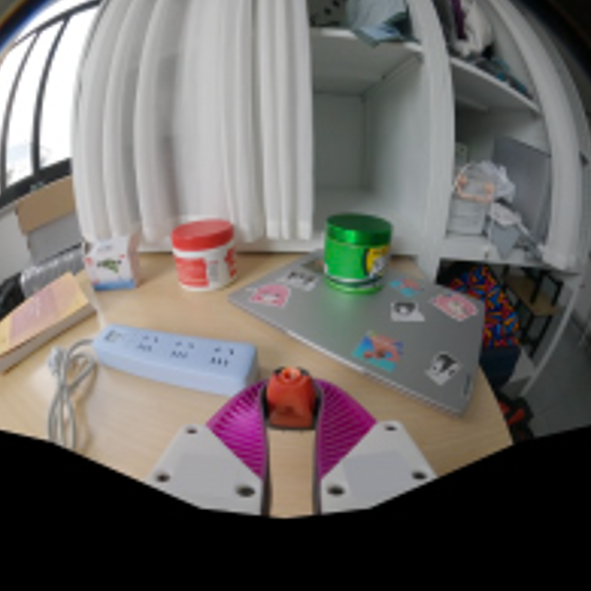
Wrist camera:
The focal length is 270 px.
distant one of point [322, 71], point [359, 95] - Point [359, 95].
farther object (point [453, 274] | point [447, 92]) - Point [453, 274].
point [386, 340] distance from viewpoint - 270mm.
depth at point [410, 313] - 308mm.
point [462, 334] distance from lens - 267mm.
